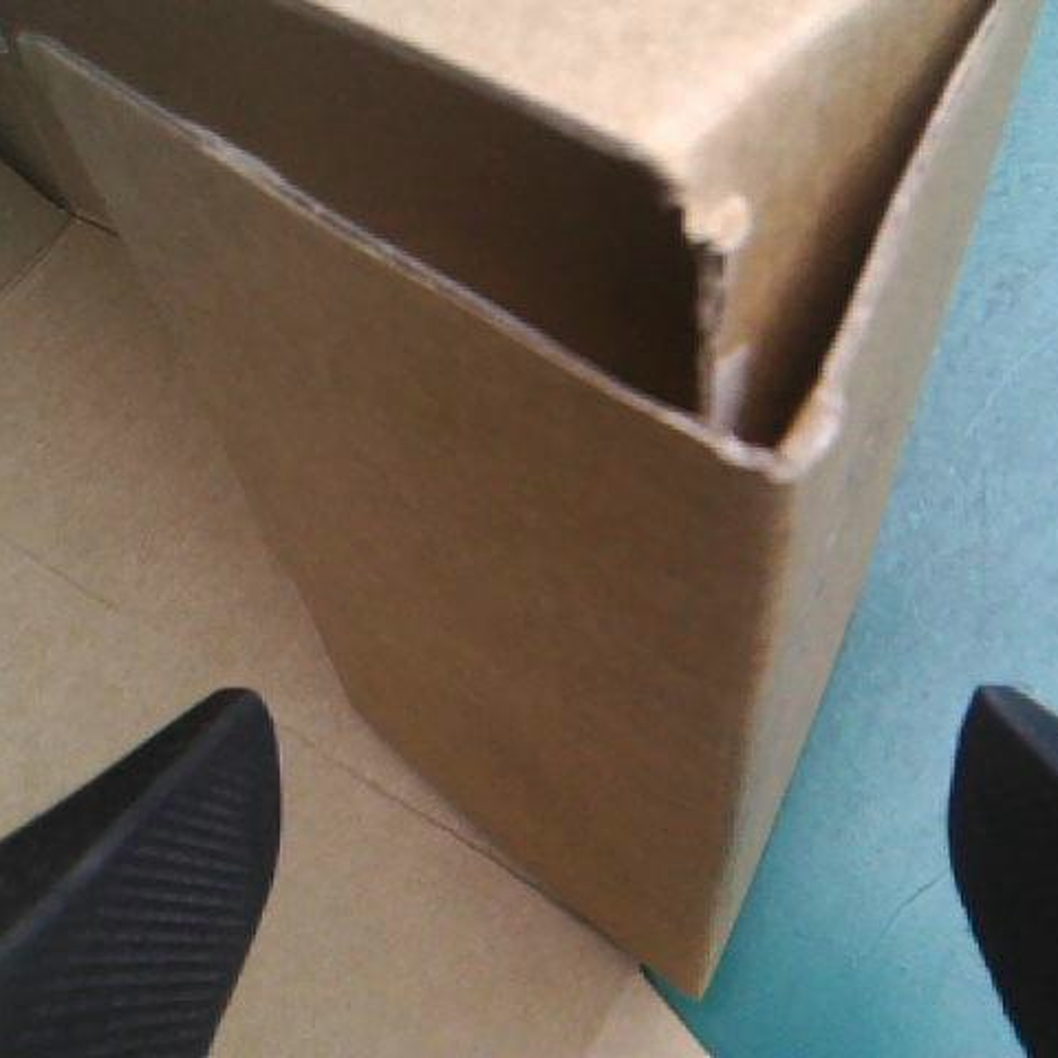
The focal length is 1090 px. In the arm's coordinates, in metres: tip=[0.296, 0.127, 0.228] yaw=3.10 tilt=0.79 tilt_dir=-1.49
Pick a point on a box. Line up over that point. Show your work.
Box: at (549, 303)
Where the gripper would land: (628, 803)
Error right in the picture ~ -0.001 m
Error up in the picture ~ 0.032 m
Picture right, in the arm's axes = (cos(yaw), sin(yaw)) = (cos(3.10), sin(3.10)) = (-0.999, 0.042)
Picture up, in the arm's axes = (-sin(yaw), cos(yaw)) = (-0.042, -0.999)
Move = error right * picture right + error up * picture up = -0.001 * (-0.999, 0.042) + 0.032 * (-0.042, -0.999) = (0.000, -0.032) m
New position = tip + move = (0.296, 0.127) + (0.000, -0.032) = (0.296, 0.095) m
Distance to move = sqrt(0.000**2 + (-0.032)**2) = 0.032 m
Already lined up (within 0.02 m)? 0.032 >= 0.02, so no
